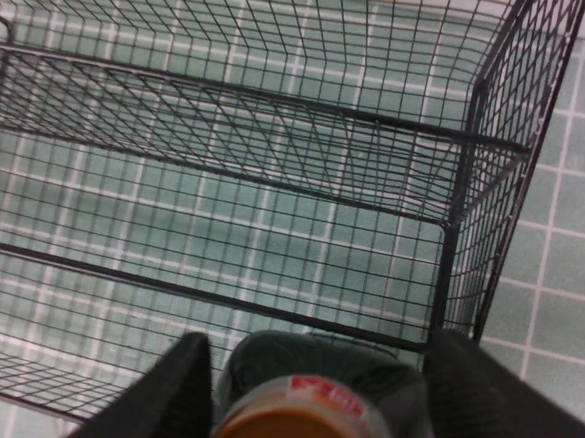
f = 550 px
(1) Q: distance between the surface at (92,199) and the surface at (534,325), in inches? Tell me briefly.
Solution: It comes to 13.2 inches.
(2) Say the depth of the surface at (534,325). Use inches. Tell me briefly.
Solution: Its depth is about 14.6 inches.
(3) What distance separates the surface at (271,174) from the camera, in inches? Tell me briefly.
Solution: About 16.3 inches.
